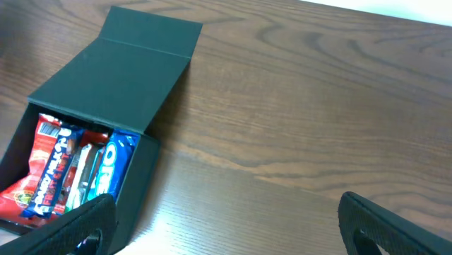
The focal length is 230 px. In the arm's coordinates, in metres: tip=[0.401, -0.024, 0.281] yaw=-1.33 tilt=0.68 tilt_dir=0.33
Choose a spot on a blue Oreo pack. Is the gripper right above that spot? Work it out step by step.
Blue Oreo pack: at (120, 147)
Where the gripper would land: (236, 191)
Offset right in the image ≈ -0.164 m
Offset up in the image ≈ 0.060 m
Image right, in the arm's axes = (cos(yaw), sin(yaw)) = (cos(-1.33), sin(-1.33)) = (0.238, -0.971)
Image up, in the arm's axes = (-sin(yaw), cos(yaw)) = (0.971, 0.238)
Move = offset right × image right + offset up × image up = -0.164 × (0.238, -0.971) + 0.060 × (0.971, 0.238) = (0.019, 0.174) m
Goal = tip + move = (0.401, -0.024) + (0.019, 0.174) = (0.420, 0.150) m
Length of the move = √(0.019² + 0.174²) = 0.175 m
Lined up (within 0.02 m)? 0.175 ≥ 0.02, so no
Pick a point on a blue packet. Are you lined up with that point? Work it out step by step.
Blue packet: at (44, 198)
Where the gripper would land: (236, 191)
Offset right in the image ≈ -0.271 m
Offset up in the image ≈ -0.012 m
Image right, in the arm's axes = (cos(yaw), sin(yaw)) = (cos(-1.33), sin(-1.33)) = (0.238, -0.971)
Image up, in the arm's axes = (-sin(yaw), cos(yaw)) = (0.971, 0.238)
Move = offset right × image right + offset up × image up = -0.271 × (0.238, -0.971) + (-0.012) × (0.971, 0.238) = (-0.076, 0.260) m
Goal = tip + move = (0.401, -0.024) + (-0.076, 0.260) = (0.325, 0.236) m
Length of the move = √((-0.076)² + 0.260²) = 0.271 m
Lined up (within 0.02 m)? 0.271 ≥ 0.02, so no
